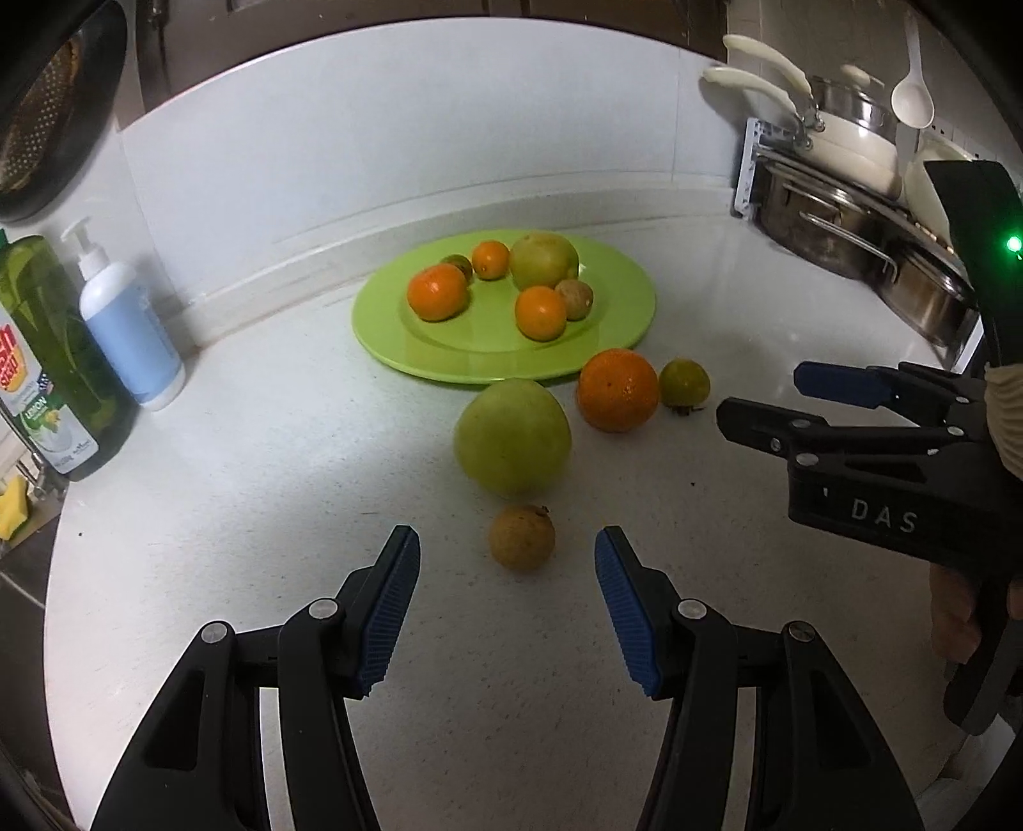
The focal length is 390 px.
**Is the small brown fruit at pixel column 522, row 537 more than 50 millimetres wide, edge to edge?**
no

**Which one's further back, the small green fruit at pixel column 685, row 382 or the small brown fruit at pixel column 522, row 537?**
The small green fruit is deeper.

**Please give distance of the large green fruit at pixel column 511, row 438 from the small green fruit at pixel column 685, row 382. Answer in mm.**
108 millimetres

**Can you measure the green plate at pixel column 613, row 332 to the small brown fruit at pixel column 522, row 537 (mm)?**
Estimated: 151 millimetres.

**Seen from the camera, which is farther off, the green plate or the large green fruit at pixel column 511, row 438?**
The more distant is the green plate.

